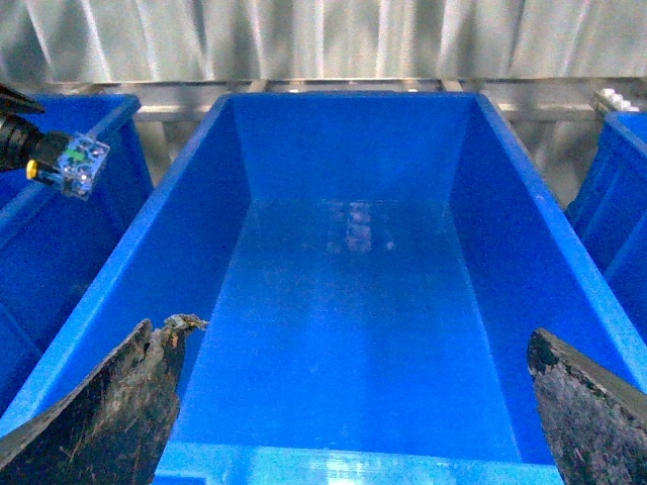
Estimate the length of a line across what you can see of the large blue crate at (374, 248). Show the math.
True size ~ 35.9 cm
Edges: (90, 289), (607, 288)
Size in pixels = sqrt((607 - 90)**2 + (289 - 288)**2) = 517 px
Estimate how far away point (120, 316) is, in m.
0.29
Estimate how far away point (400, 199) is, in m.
0.65
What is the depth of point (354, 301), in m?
0.50
